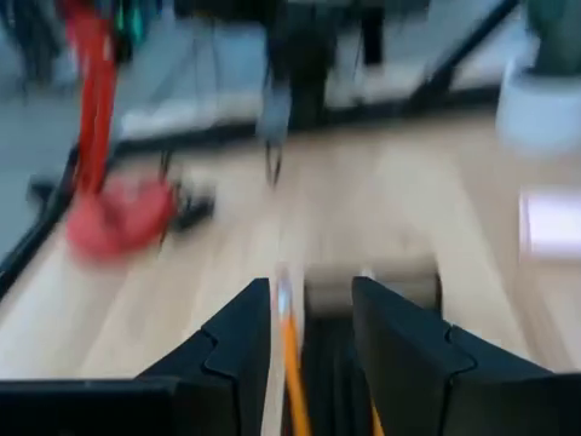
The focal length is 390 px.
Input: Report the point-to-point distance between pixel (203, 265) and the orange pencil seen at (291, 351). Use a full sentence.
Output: The 3D distance between pixel (203, 265) and the orange pencil seen at (291, 351) comes to 15cm.
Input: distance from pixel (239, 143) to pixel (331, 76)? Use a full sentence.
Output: The distance separating pixel (239, 143) and pixel (331, 76) is roughly 16cm.
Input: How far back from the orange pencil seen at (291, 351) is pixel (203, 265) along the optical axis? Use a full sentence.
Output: Relative to the camera, pixel (203, 265) is deeper than the orange pencil seen at (291, 351) by 11cm.
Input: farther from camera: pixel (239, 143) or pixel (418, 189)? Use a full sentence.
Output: Of pixel (239, 143) and pixel (418, 189), the one sitting further away is pixel (239, 143).
